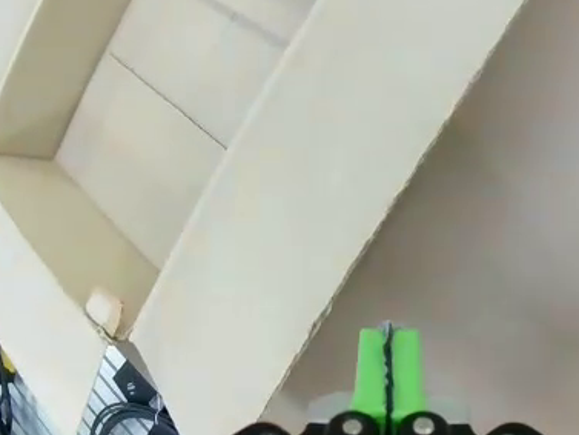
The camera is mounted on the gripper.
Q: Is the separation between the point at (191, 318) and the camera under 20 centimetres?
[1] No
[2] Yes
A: [1] No
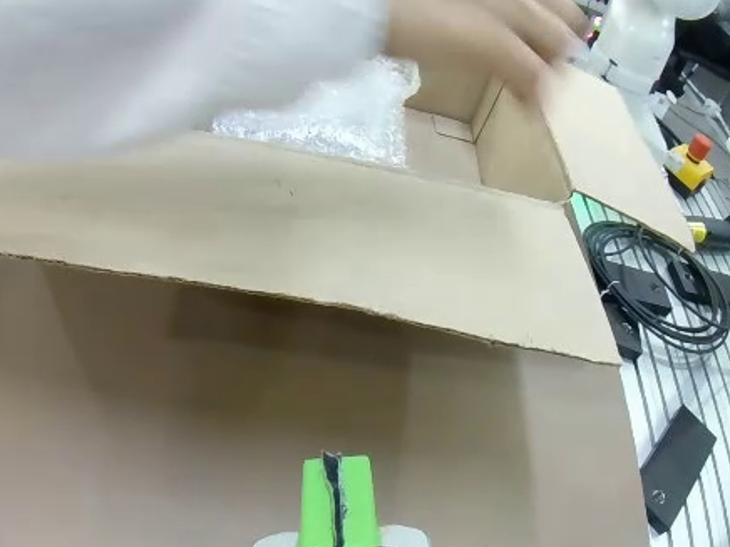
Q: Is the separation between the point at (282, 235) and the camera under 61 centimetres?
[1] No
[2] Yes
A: [2] Yes
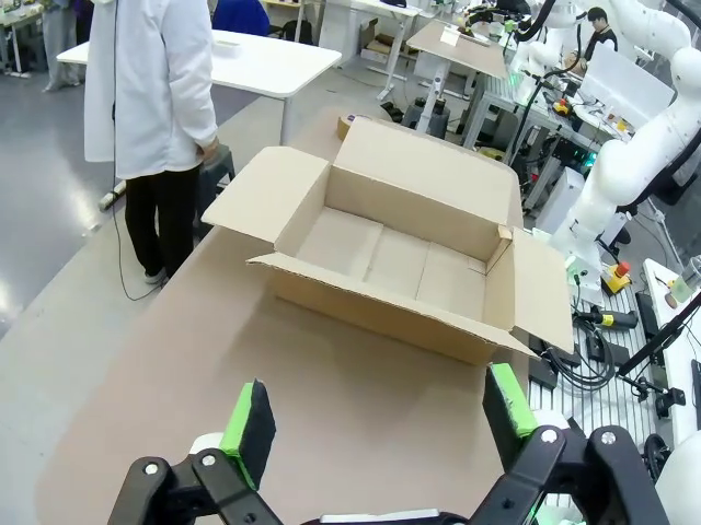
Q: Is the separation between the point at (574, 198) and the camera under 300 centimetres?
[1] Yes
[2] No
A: [1] Yes
